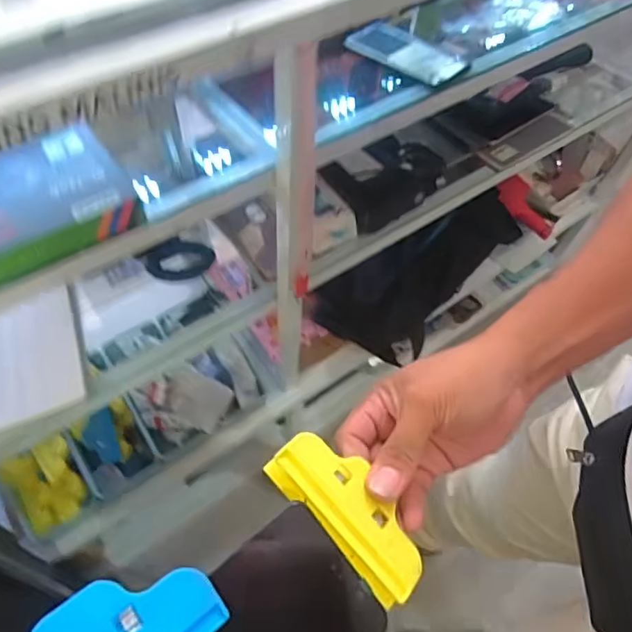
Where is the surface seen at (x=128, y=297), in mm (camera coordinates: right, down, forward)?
(-356, -38, 1058)

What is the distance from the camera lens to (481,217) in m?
1.089

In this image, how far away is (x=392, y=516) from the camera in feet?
1.047

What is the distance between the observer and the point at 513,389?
357 mm

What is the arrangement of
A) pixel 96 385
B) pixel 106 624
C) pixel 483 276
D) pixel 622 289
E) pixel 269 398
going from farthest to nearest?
pixel 483 276 → pixel 269 398 → pixel 96 385 → pixel 622 289 → pixel 106 624

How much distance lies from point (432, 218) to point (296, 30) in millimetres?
559

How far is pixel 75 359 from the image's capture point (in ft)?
2.240

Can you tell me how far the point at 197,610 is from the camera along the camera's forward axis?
252 mm

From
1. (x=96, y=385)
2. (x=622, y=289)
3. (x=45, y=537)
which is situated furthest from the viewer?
(x=45, y=537)

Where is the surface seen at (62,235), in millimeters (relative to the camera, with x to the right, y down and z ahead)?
(-214, -70, 469)

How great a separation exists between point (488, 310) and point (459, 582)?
650mm

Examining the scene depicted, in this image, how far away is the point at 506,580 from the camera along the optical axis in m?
1.128

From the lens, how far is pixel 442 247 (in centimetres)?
108.6

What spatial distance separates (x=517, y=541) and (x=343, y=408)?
67.0 cm

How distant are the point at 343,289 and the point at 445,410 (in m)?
0.668

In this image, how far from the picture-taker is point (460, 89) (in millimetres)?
651

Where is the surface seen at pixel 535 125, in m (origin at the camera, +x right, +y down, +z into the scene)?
(0.394, -0.342, 0.952)

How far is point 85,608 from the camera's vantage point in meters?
0.241

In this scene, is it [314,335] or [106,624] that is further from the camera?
[314,335]

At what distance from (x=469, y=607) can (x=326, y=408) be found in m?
0.492

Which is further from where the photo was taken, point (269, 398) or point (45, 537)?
point (269, 398)

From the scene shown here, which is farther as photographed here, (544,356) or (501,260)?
(501,260)

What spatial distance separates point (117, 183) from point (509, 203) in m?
0.901
